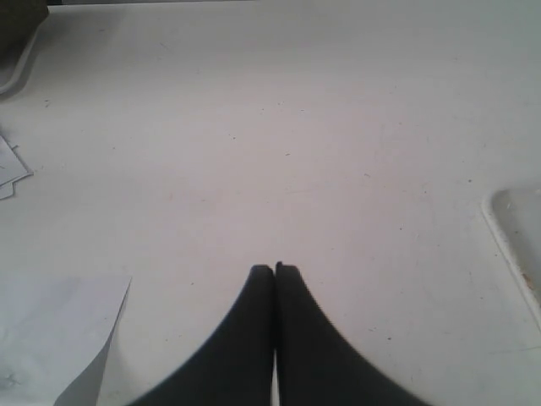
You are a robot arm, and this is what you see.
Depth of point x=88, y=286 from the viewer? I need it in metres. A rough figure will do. It's roughly 0.27m from the lens.
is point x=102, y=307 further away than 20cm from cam yes
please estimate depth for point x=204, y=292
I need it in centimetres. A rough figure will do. Looks like 27cm.
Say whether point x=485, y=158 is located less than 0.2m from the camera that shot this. no
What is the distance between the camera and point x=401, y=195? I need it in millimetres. The camera is 331mm from point x=401, y=195.
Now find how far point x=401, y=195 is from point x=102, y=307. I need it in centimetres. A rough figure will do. Roughly 23cm.
